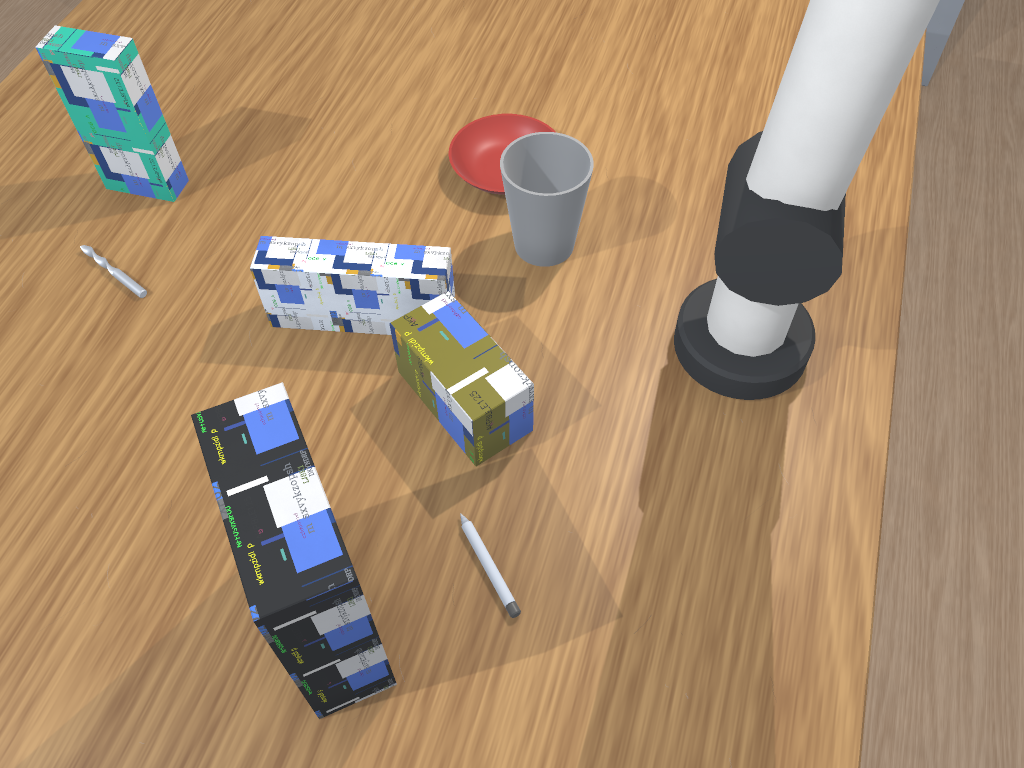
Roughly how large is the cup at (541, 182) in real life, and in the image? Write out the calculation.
Actual span ≈ 12.7 cm
Opposite edges: (523, 259), (554, 132)
Span in pixels = √((554 − 523)² + (259 − 132)²) = 131 px
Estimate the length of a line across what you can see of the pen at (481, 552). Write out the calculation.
Actual span ≈ 9.7 cm
Opposite edges: (460, 514), (516, 615)
Span in pixels = √((516 − 460)² + (615 − 514)²) = 115 px
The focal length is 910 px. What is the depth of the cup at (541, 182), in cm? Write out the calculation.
Depth = focal length × actual span / span in pixels = 910 × 12.7 / 131 = 88.2 cm
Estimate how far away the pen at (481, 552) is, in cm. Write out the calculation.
Depth = focal length × actual span / span in pixels = 910 × 9.7 / 115 = 76.8 cm
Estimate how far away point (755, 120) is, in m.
1.051
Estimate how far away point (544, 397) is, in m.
0.835
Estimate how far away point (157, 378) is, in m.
0.851
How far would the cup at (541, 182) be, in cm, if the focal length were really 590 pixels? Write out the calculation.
Depth = focal length × actual span / span in pixels = 590 × 12.7 / 131 = 57.2 cm
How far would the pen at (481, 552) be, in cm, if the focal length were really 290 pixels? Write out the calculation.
Depth = focal length × actual span / span in pixels = 290 × 9.7 / 115 = 24.5 cm
